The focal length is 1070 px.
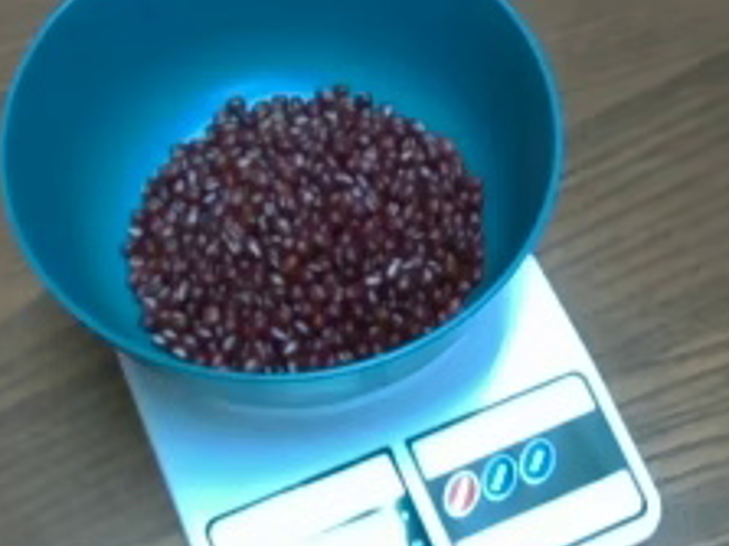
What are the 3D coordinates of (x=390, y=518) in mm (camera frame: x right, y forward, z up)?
(9, 348, -82)

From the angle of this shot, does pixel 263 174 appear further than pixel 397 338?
Yes

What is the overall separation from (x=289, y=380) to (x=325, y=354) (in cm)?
5.2

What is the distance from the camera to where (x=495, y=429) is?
361 millimetres

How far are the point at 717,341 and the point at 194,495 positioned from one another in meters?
0.20

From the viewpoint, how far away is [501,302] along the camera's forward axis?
38.2 cm

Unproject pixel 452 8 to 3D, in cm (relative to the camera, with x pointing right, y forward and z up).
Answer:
(2.9, 36.0, 8.6)

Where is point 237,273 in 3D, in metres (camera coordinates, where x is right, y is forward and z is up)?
(-0.043, 0.363, -0.001)

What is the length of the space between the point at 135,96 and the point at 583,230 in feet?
0.58

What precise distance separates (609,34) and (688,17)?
0.04 m

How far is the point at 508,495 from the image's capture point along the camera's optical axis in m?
0.35

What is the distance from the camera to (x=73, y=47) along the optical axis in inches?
13.72

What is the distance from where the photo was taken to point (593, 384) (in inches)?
14.51

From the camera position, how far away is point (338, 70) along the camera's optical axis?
0.40 m

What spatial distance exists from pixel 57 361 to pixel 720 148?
27.8cm

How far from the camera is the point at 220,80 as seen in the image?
15.54 inches

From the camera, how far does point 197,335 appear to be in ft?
1.15

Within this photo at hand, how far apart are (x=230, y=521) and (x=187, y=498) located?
16 mm

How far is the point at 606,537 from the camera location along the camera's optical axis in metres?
0.35
